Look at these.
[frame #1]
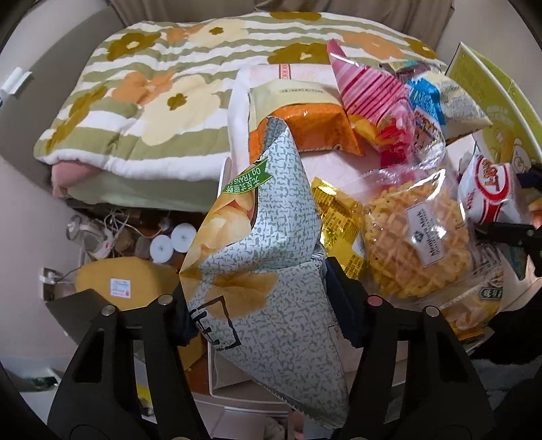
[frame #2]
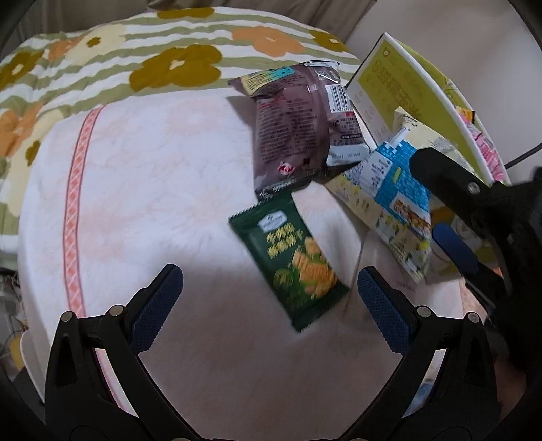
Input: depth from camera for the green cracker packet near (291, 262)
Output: 6 inches
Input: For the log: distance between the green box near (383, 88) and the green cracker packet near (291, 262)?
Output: 9 inches
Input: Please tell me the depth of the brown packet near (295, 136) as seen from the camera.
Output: 6 inches
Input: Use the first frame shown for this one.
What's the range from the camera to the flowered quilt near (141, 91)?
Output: 21 inches
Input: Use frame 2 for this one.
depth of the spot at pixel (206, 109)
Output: 7 inches
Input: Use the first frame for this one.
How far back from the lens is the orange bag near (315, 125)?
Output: 7 inches
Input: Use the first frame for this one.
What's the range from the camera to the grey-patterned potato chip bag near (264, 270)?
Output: 3 inches
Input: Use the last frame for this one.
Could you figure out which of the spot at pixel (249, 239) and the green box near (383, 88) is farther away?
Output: the green box near (383, 88)
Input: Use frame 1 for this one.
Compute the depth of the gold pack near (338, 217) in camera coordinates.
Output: 6 inches
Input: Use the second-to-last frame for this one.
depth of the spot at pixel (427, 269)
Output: 4 inches
